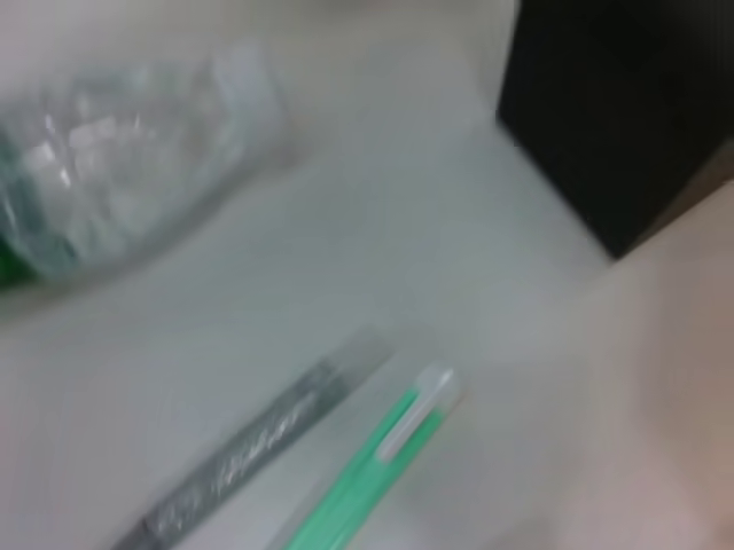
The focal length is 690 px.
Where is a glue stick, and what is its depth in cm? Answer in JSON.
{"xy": [247, 453], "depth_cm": 23.6}
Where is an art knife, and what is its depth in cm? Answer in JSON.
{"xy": [379, 470], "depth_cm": 23.2}
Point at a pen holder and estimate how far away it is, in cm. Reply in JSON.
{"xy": [619, 103], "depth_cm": 18.9}
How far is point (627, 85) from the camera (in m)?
0.18
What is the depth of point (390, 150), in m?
0.26
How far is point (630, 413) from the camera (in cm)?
23.3
